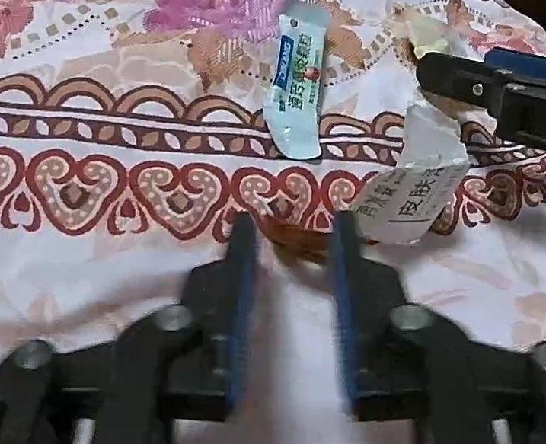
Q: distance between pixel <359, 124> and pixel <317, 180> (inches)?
1.4
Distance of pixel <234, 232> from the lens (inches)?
4.7
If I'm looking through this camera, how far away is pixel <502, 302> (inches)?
5.8
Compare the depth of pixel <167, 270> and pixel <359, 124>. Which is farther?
pixel <359, 124>
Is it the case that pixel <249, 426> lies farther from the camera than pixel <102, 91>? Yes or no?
no
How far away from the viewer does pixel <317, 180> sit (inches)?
6.3
